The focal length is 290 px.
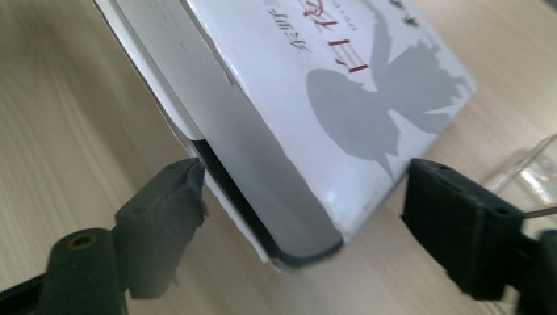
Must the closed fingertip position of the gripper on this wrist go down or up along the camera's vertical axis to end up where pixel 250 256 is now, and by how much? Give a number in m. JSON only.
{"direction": "down", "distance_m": 0.051}

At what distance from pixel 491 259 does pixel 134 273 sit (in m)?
0.08

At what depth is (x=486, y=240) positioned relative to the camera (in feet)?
0.22

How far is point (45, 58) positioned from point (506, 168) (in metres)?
0.35

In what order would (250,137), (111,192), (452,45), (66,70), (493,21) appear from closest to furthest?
(250,137) → (111,192) → (66,70) → (452,45) → (493,21)

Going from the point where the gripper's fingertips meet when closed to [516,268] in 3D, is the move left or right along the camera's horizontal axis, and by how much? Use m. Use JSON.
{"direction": "right", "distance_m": 0.047}

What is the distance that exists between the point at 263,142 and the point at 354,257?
0.11 m

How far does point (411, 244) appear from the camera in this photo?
18.5 centimetres

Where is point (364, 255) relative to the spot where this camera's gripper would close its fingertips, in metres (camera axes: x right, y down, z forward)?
(0.045, 0.054, 0.064)

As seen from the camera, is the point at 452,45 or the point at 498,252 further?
the point at 452,45

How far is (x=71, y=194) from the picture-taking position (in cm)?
16.2

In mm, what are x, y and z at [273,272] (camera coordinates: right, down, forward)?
(-2, 66, 163)

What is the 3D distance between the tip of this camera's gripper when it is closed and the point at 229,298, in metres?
0.09

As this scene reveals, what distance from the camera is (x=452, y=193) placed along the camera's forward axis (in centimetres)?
7.6

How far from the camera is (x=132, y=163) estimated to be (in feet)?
0.58

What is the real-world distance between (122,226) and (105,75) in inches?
7.00

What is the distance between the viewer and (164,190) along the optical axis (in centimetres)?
7.2

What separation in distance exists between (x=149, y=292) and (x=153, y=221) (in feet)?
0.06

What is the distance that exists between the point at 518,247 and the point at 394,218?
128mm

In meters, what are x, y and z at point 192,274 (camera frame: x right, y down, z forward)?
(-0.047, 0.065, 0.156)

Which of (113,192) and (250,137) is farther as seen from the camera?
(113,192)

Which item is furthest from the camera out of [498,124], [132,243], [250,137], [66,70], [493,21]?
[493,21]

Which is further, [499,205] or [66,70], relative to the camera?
[66,70]

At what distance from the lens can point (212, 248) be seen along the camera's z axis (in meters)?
0.16

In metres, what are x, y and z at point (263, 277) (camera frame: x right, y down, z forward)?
(-0.008, 0.068, 0.161)

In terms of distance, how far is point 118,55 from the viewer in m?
0.21

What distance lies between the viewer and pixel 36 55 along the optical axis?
0.20m
